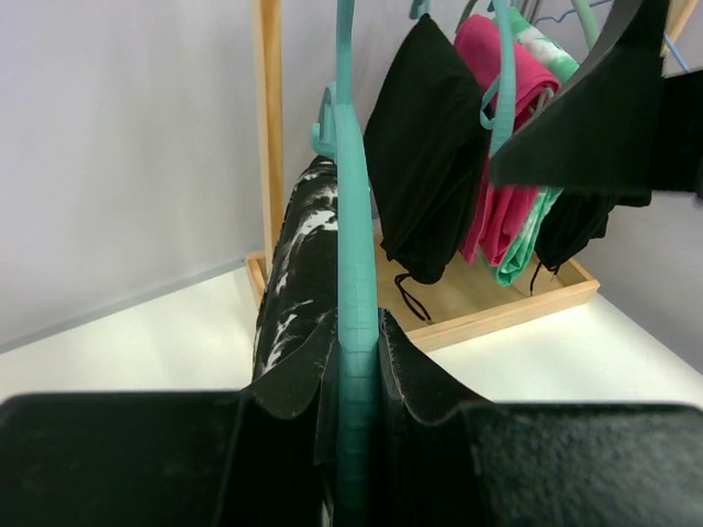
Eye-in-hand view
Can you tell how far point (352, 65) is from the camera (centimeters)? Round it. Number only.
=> 66
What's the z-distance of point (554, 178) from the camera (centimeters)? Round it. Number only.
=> 18
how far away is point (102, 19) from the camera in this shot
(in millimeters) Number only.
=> 446
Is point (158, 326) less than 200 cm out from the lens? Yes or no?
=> yes
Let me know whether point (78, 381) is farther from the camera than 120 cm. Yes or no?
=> no
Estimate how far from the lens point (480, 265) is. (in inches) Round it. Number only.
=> 32
